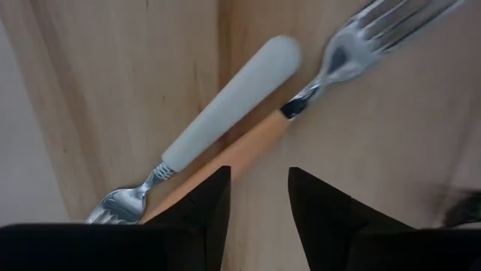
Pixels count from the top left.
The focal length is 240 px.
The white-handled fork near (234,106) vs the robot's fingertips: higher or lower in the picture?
Higher
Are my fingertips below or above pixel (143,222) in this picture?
Above
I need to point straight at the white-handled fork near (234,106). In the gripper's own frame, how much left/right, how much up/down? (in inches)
Left: 0.6 in, up: 1.2 in
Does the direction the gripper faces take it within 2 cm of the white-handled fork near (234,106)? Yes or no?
No
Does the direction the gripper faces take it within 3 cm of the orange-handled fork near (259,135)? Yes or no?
Yes
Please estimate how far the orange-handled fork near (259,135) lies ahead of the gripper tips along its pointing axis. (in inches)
0.6 in
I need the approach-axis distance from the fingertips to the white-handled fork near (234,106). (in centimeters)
1.8 cm
